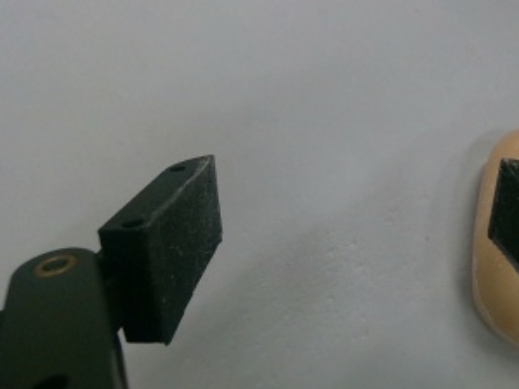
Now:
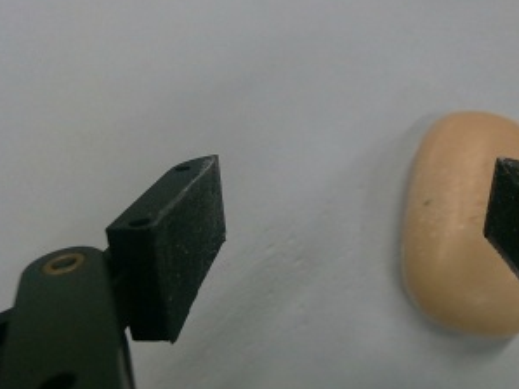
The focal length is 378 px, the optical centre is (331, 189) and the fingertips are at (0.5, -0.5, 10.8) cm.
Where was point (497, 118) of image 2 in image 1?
out of view
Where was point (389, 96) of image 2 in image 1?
[451, 111]
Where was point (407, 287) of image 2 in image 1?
[479, 301]
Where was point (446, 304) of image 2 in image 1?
out of view
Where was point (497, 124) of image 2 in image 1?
out of view
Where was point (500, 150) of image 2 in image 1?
out of view
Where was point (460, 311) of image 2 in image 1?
out of view
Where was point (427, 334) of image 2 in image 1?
[503, 355]
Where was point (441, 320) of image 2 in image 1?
out of view
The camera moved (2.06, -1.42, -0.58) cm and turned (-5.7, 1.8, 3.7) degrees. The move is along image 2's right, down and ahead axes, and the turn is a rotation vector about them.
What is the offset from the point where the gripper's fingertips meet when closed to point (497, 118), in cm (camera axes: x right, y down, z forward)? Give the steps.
Same point in image 1: out of view, so can't triangulate
Depth by eye ≈ 16.0 cm
Right of the camera = (x - centre x) * depth / focal length = (497 - 331) * 16.0 / 378 = 7.0 cm
Down from the camera = (y - centre y) * depth / focal length = (118 - 189) * 16.0 / 378 = -3.0 cm
Offset = (right, down, depth) - fingertips = (7.0, -3.0, 16.0) - (0.5, -0.5, 10.8) = (6.5, -2.5, 5.2) cm
Would the fingertips close on that exact spot? no
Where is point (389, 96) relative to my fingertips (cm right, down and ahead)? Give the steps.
Same point in image 1: (451, 111)
Lens distortion: small
With the camera's turn undone = (451, 111) rotated by (5.7, -1.8, -3.7) degrees = (435, 64)
Disparity in x = 435 - 389 = 46 px
Pixels from centre = 435 - 331 = 104 px
Depth = (focal length * move right - pixels from centre * move ahead) / disparity = (378 * 2.06 - 104 * (-0.58)) / 46 = (778.68 - (-60.32)) / 46 = 839 / 46 = 18.2 cm
Right of the camera = (x - centre x) * depth / focal length = (389 - 331) * 18.2 / 378 = 2.8 cm
Down from the camera = (y - centre y) * depth / focal length = (96 - 189) * 18.2 / 378 = -4.5 cm
Offset = (right, down, depth) - fingertips = (2.8, -4.5, 18.2) - (0.5, -0.5, 10.8) = (2.3, -4.0, 7.4) cm
Would the fingertips close on that exact spot? no
